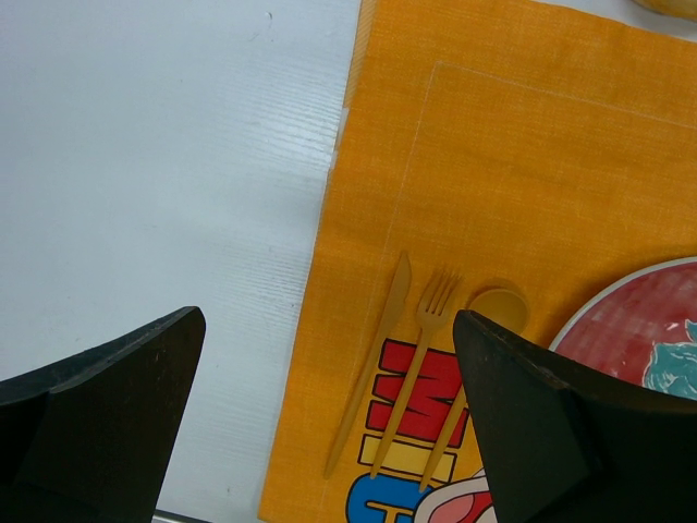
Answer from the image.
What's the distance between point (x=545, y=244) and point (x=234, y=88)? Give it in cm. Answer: In the real scene, point (x=545, y=244) and point (x=234, y=88) are separated by 23.7 cm, point to point.
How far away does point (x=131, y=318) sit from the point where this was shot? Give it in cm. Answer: Looking through the camera, point (x=131, y=318) is about 32.5 cm away.
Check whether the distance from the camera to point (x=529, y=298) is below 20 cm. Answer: No
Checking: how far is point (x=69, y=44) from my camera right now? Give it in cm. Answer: In camera coordinates, point (x=69, y=44) has a depth of 29.0 cm.
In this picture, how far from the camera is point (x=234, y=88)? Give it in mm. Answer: Point (x=234, y=88) appears at a camera distance of 288 mm.
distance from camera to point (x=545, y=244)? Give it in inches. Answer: Point (x=545, y=244) has a depth from the camera of 11.4 in.
